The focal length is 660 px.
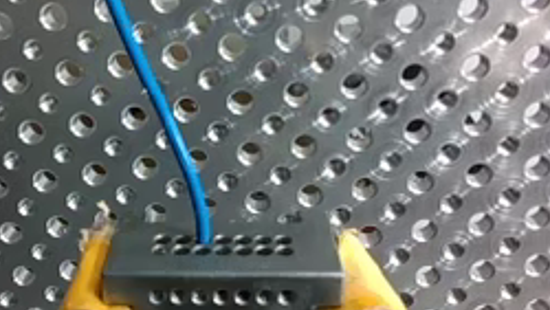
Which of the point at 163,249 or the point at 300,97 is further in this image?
the point at 300,97

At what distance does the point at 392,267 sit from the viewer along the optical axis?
0.263 m

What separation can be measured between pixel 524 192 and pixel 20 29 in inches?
7.51

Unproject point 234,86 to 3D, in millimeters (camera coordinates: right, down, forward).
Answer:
(-15, -24, 236)

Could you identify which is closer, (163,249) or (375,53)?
(163,249)

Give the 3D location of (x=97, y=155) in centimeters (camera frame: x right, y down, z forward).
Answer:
(-6.7, 0.0, 24.5)

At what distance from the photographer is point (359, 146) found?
0.246 m

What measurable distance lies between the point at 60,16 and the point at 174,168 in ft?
0.224

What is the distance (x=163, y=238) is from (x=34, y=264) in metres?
0.154

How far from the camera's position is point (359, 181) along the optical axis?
253 millimetres

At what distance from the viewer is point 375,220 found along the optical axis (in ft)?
0.839

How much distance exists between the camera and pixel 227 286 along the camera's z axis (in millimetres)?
120

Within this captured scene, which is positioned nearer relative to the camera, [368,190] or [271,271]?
[271,271]

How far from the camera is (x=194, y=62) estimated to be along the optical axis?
233mm

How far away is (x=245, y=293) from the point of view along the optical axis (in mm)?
124

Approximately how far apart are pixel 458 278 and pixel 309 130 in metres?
0.084

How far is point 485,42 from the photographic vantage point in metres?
0.232
